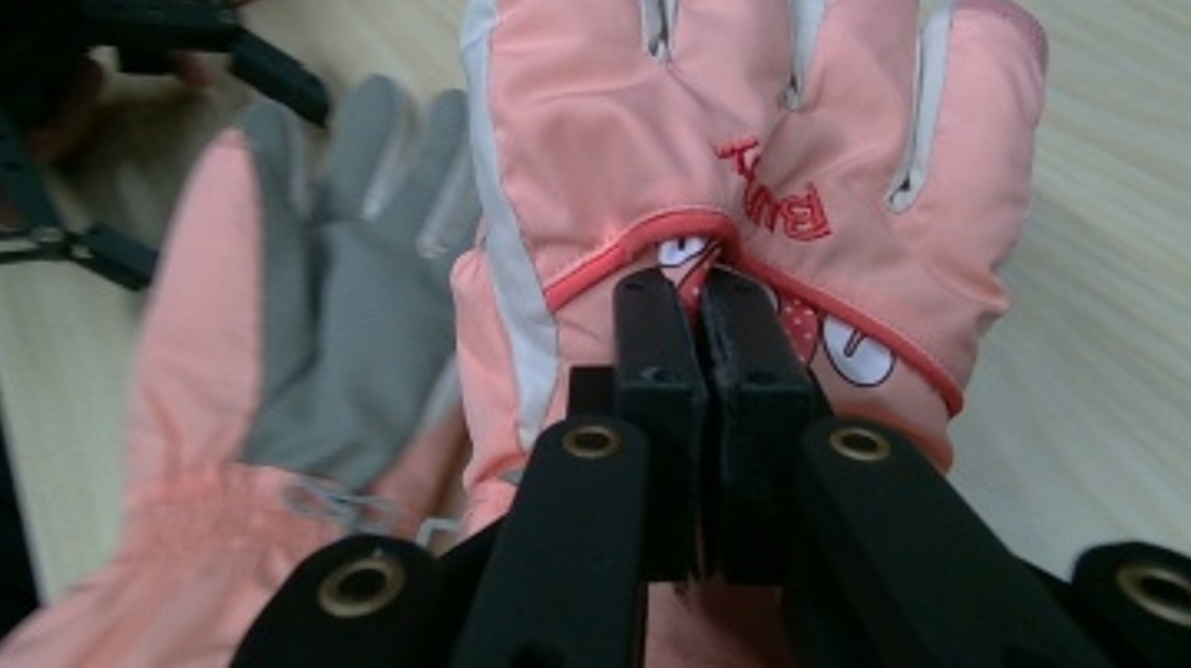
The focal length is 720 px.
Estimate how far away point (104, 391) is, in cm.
24.8
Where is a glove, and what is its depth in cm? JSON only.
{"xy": [292, 441], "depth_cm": 18.8}
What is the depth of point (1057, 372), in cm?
19.8
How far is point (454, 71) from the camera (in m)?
0.291
